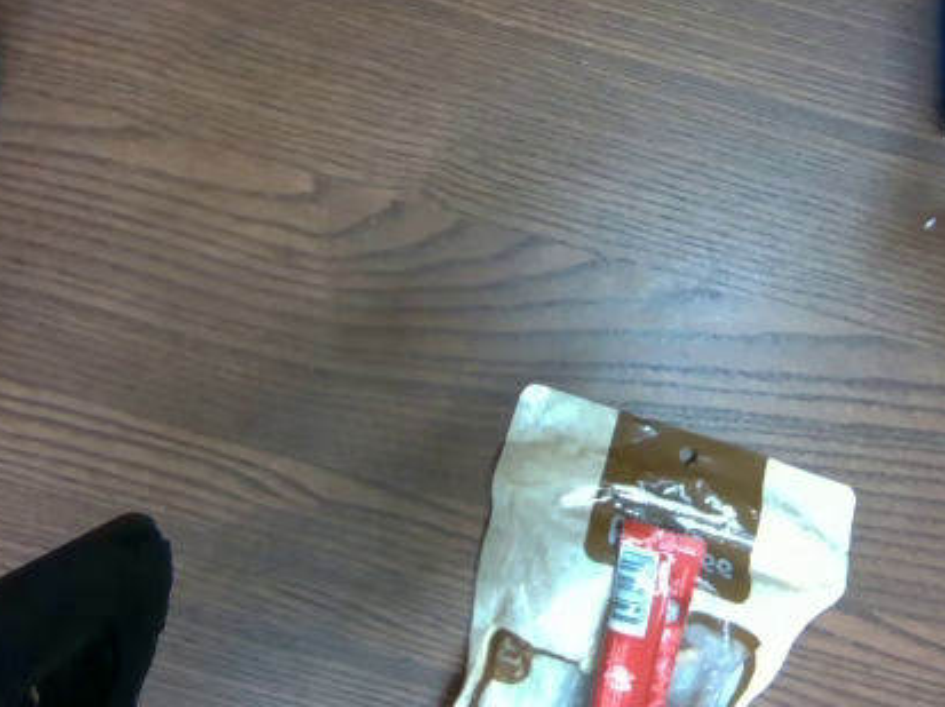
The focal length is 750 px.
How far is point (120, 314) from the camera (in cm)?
32.8
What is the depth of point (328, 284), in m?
0.330
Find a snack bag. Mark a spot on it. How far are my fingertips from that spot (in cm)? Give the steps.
Where the fingertips would meet: at (549, 560), depth: about 9.5 cm
Snack bag: at (609, 477), depth: about 31.6 cm
Forward = object depth - fingertip depth = 31.6 - 9.5 = 22.1 cm
Right of the fingertips: about 2.3 cm
Down from the fingertips: about 4.2 cm
Distance = sqrt(forward^2 + right^2 + down^2) = sqrt(22.1^2 + 2.3^2 + 4.2^2) = 22.6 cm
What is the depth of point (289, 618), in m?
0.324
